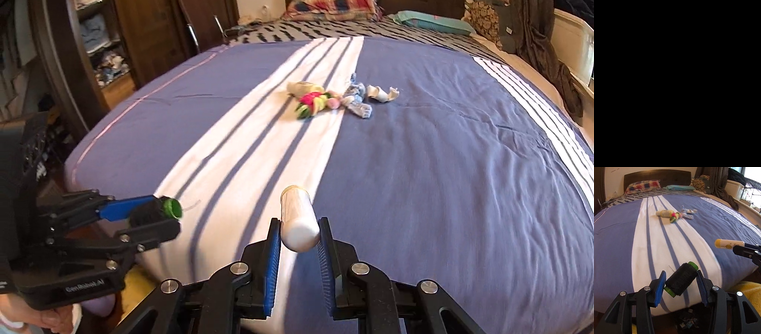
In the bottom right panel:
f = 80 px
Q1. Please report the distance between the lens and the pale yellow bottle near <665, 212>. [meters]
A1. That's 0.322 m.

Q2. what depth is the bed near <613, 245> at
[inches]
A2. 8.2 in or so.

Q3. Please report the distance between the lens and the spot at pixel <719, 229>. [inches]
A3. I'd estimate 11.4 in.

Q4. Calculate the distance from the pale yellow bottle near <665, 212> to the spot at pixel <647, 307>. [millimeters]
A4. Looks like 337 mm.

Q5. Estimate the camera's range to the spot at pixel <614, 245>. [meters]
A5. Roughly 0.209 m.

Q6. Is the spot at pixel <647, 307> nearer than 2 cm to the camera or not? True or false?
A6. False

